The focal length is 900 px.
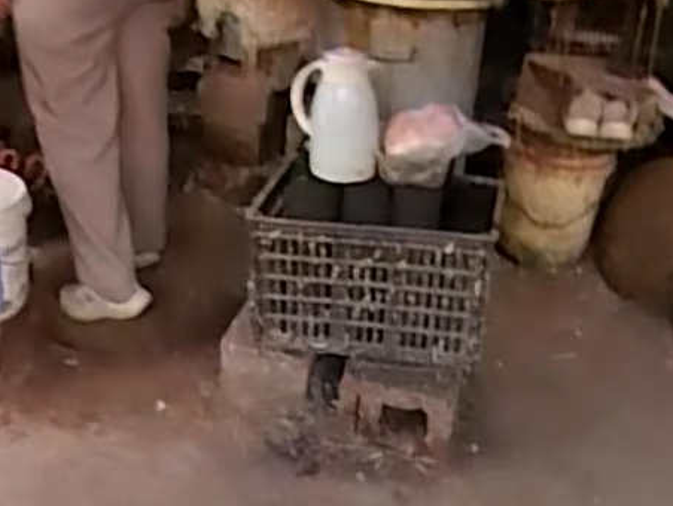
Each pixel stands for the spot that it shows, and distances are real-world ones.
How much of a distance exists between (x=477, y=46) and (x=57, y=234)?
130.5 centimetres

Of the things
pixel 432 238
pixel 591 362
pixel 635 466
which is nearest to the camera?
pixel 432 238

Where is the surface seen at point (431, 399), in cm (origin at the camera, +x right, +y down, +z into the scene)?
(19.0, 29.5, 179.7)

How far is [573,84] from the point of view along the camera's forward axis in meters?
2.10

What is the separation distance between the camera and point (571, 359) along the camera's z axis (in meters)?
2.18

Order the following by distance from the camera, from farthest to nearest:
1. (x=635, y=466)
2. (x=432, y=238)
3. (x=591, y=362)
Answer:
(x=591, y=362) → (x=635, y=466) → (x=432, y=238)

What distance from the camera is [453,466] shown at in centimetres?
183.3

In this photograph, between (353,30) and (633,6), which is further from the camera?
(633,6)

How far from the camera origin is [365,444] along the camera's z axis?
1841 millimetres

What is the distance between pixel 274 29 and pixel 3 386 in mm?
1210

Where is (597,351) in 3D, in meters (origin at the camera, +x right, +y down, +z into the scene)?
(0.649, 0.246, 2.203)

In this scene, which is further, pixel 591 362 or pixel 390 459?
pixel 591 362

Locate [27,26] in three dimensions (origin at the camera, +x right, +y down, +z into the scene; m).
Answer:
(-0.697, -0.513, 2.087)

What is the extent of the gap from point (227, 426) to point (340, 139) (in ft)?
2.28

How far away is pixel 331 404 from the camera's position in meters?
1.87

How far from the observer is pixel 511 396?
212.3cm

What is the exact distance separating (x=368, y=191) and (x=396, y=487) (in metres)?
0.60

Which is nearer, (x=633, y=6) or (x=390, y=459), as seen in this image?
(x=390, y=459)

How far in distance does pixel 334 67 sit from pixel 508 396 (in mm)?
939

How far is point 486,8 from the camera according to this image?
6.125ft

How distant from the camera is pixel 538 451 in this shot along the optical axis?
1987 millimetres

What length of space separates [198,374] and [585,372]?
3.027ft

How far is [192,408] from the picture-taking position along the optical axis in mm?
1992
